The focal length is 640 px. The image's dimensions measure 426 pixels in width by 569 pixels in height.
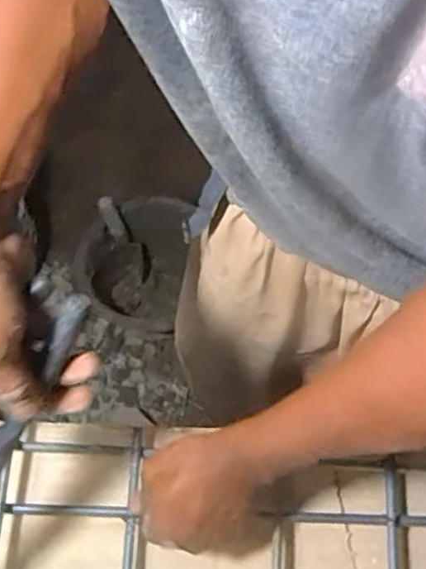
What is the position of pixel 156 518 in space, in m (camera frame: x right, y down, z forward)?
(-0.041, 0.169, 0.449)

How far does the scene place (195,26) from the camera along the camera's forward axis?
241mm

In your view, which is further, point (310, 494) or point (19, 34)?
point (310, 494)

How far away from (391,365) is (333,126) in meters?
0.134

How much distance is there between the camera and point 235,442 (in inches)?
16.70

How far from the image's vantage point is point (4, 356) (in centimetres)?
33.2

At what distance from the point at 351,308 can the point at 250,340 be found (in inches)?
4.95

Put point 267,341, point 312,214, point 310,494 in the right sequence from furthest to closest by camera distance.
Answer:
1. point 267,341
2. point 310,494
3. point 312,214

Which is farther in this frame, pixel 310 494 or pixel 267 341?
pixel 267 341

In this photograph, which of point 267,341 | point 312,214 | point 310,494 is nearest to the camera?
point 312,214

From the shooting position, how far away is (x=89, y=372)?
38.2 centimetres

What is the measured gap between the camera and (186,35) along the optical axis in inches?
9.80

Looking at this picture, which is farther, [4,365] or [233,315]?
[233,315]

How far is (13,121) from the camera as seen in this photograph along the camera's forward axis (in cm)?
33.9

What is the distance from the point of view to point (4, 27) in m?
0.339

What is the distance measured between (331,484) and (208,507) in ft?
0.530

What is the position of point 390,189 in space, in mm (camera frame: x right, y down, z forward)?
(80, -42, 299)

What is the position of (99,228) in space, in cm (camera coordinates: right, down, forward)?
(-21.8, -10.5, 122.3)

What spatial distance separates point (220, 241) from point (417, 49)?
0.345 meters

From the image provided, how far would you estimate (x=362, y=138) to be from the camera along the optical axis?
0.883 feet

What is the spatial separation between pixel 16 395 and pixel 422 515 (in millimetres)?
391

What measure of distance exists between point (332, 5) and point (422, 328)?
178 mm

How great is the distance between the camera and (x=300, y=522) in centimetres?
54.8
